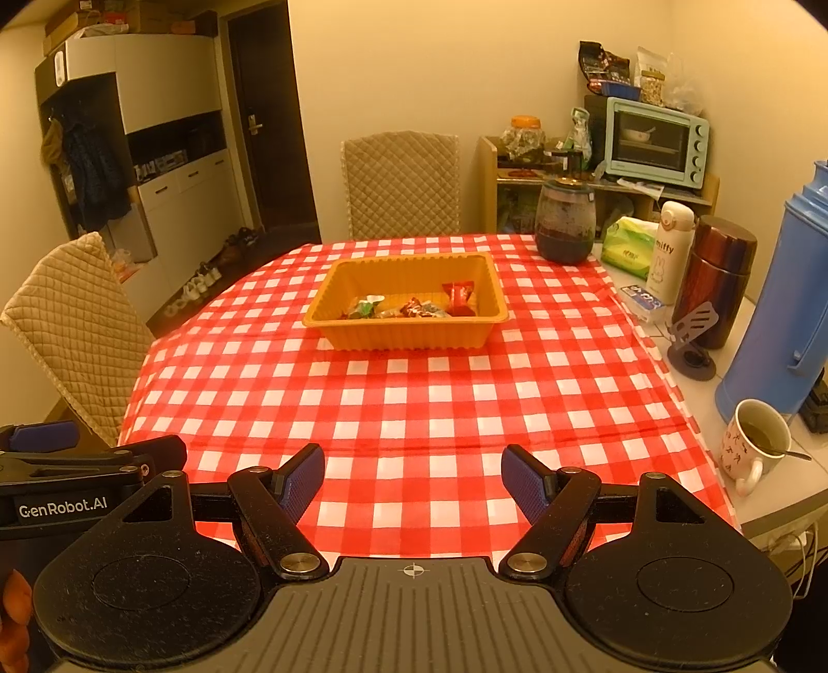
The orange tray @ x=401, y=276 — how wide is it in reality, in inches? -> about 10.8 inches
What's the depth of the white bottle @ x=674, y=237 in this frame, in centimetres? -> about 52.7 centimetres
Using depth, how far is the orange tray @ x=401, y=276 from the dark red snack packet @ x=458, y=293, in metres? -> about 0.118 metres
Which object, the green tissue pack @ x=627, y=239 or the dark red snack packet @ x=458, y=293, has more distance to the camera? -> the green tissue pack
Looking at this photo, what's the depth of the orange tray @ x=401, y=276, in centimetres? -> about 65.8 centimetres
